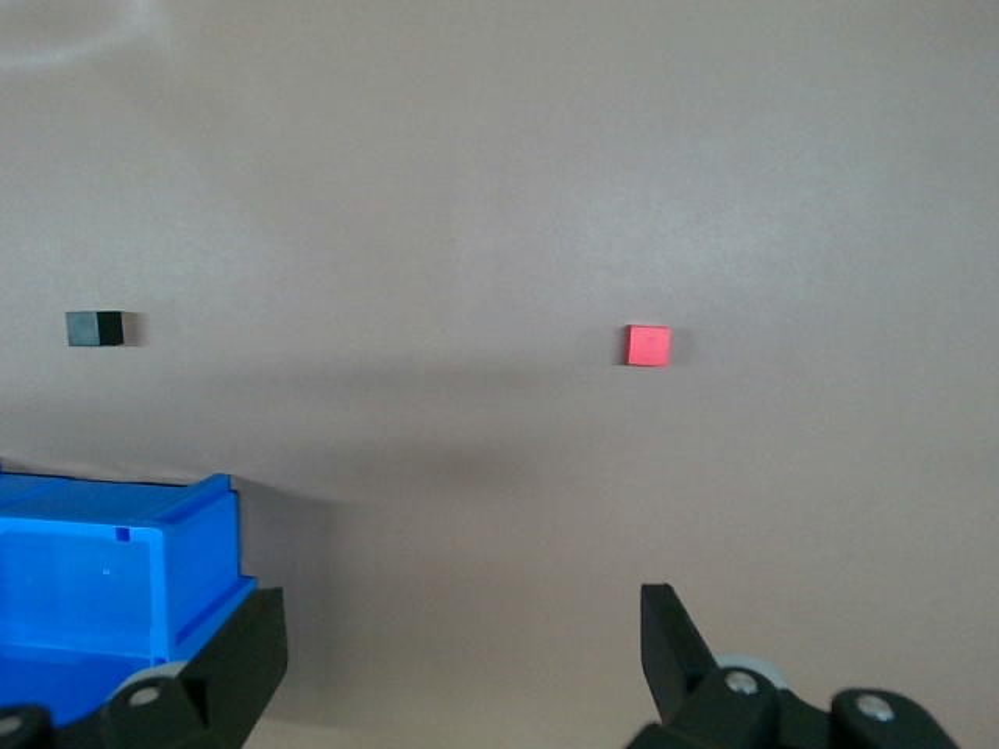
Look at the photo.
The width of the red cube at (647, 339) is 38 mm.
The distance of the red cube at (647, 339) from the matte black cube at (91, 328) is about 548 mm.
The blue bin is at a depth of 671 mm.
